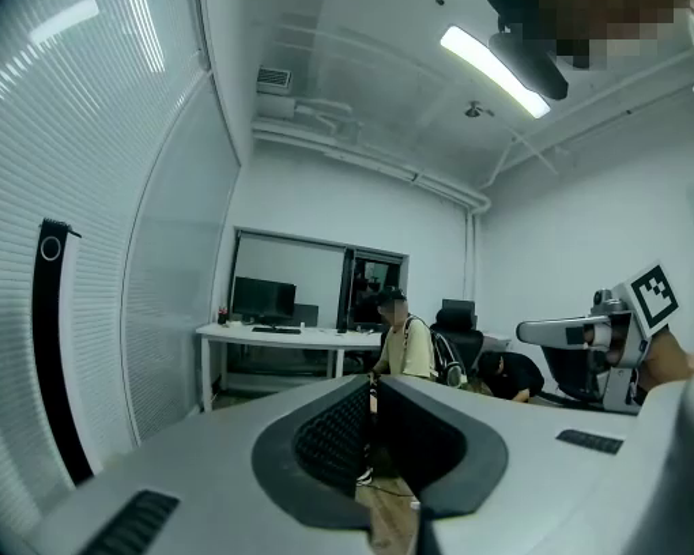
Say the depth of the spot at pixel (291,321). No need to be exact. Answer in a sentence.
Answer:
Its depth is about 2.2m.
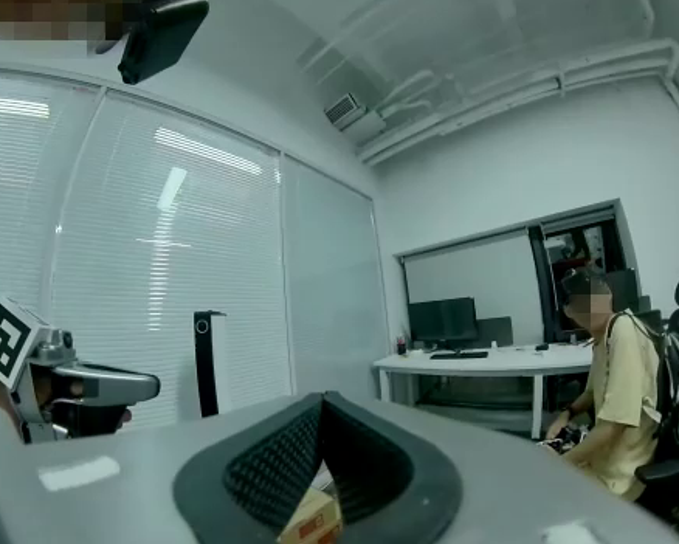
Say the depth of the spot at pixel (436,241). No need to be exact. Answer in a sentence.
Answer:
Its depth is about 2.3m.
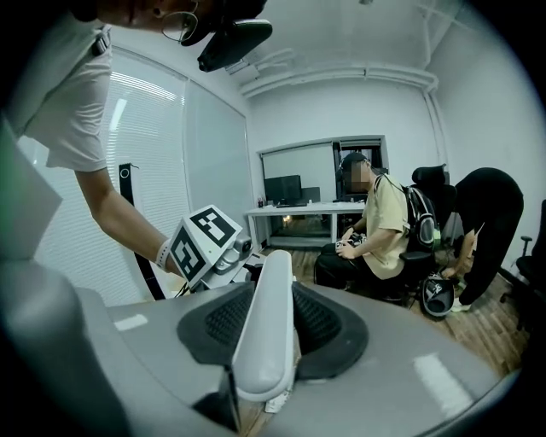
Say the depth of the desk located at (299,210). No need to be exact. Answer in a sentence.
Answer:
Its depth is about 1.6m.
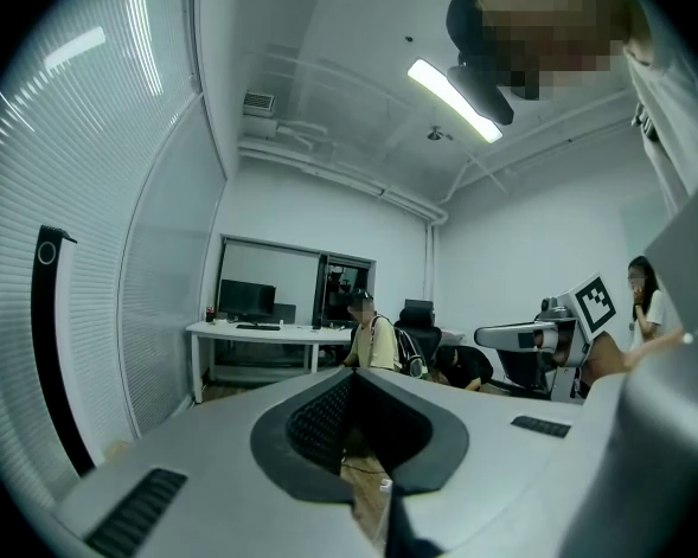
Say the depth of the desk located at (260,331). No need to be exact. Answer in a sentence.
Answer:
Its depth is about 1.6m.
